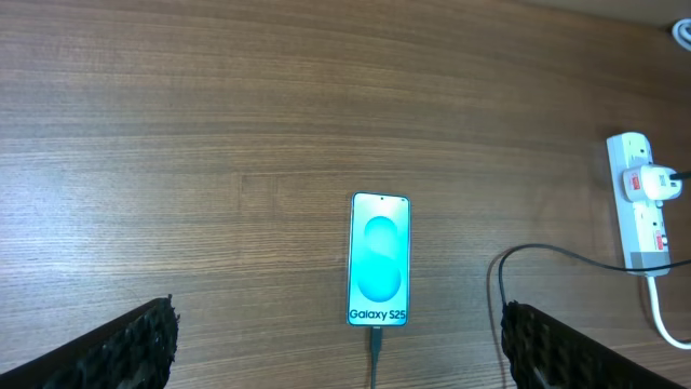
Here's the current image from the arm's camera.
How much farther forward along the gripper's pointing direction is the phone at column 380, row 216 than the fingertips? 28.1 centimetres.
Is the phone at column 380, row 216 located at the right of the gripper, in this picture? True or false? True.
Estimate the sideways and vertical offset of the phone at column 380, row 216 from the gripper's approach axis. Right: 3.9 centimetres; down: 12.7 centimetres.
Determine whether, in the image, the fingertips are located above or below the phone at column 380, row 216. Below.
